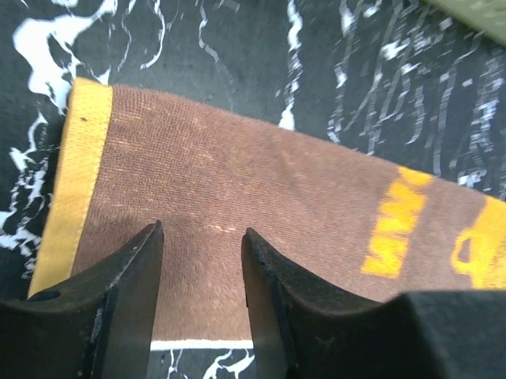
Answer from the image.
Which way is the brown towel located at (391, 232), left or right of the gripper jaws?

Right

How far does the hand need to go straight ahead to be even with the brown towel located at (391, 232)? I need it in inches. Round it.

2 inches

